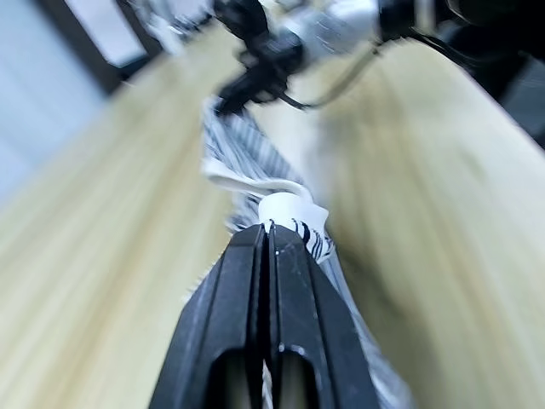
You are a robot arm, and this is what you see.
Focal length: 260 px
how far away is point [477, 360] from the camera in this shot 17.2 centimeters
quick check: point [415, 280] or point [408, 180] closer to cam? point [415, 280]
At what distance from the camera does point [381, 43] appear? 31.6 centimeters
